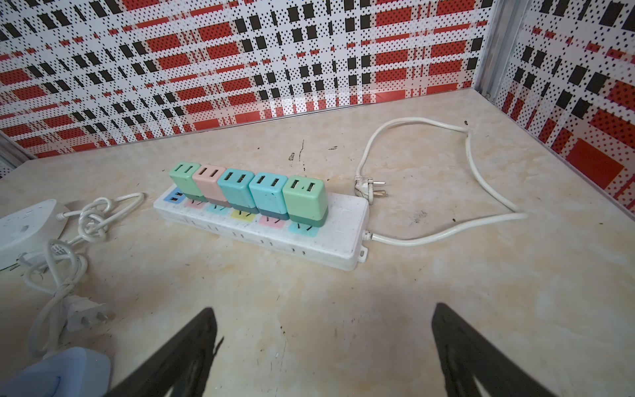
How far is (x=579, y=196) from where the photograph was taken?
0.256 meters

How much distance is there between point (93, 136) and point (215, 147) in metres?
0.421

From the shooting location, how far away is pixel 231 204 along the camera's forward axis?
28.1 cm

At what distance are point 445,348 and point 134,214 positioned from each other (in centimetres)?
44.9

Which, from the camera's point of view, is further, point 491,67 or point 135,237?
point 491,67

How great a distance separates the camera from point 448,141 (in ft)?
1.195

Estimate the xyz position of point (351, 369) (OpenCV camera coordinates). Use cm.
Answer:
(2.6, 13.3, 18.2)

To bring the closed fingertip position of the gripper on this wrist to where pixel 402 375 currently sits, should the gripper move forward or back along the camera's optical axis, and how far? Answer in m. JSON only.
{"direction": "forward", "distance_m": 0.079}

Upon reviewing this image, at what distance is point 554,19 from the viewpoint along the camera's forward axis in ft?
1.164

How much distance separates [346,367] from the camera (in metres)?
0.183

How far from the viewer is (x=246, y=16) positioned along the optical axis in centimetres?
44.5

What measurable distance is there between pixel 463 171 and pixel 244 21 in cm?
48.4

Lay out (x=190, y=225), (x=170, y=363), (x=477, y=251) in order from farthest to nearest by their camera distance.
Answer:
1. (x=190, y=225)
2. (x=477, y=251)
3. (x=170, y=363)

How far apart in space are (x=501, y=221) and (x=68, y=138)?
0.971 metres

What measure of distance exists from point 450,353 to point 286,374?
0.491 ft

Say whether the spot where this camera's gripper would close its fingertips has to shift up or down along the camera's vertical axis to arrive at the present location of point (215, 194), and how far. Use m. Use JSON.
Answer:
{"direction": "up", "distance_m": 0.052}

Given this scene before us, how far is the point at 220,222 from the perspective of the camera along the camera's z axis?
277mm

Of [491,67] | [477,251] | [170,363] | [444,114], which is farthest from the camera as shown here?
[491,67]

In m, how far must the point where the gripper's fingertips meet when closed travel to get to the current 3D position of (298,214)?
0.150

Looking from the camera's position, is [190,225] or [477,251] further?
[190,225]

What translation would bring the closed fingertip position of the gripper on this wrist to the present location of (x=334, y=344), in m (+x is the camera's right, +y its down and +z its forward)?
(0.013, 0.072, 0.100)

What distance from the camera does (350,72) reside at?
51.6 centimetres

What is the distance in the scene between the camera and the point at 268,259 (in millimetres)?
265

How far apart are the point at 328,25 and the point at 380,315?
499mm

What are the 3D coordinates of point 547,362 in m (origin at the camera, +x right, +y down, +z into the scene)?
(0.171, 0.117, 0.166)

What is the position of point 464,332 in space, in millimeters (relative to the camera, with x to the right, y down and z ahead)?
(52, 46, 80)

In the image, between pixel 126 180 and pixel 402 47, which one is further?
pixel 402 47
